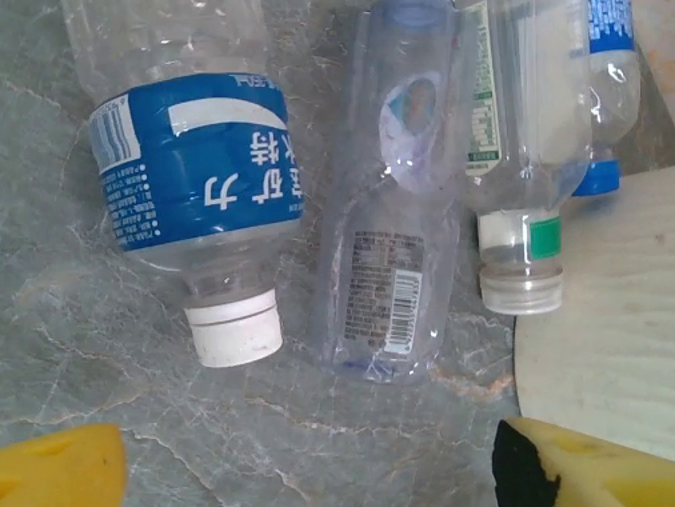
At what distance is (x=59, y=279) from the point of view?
17.7 centimetres

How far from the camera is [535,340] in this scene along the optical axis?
0.299 meters

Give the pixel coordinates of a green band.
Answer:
[544, 238]

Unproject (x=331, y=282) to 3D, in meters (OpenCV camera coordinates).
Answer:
(-0.003, 0.011, 0.208)

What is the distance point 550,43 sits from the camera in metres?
0.253

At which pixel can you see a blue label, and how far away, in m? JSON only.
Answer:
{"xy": [192, 186], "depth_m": 0.143}

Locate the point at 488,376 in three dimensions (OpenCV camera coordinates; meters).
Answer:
(0.084, 0.069, 0.300)

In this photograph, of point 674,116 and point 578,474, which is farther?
point 674,116

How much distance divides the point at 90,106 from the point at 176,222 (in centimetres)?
7.5

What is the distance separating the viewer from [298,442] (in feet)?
0.754

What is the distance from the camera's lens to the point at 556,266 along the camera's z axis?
272 mm

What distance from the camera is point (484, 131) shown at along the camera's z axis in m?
0.247

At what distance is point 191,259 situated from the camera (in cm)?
15.4

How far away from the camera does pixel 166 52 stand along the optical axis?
144 mm

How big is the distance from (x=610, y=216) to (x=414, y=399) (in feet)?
0.481

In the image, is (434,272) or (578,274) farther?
(578,274)

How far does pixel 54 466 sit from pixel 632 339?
10.03 inches

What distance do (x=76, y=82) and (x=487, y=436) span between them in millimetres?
269

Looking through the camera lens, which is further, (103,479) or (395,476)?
(395,476)
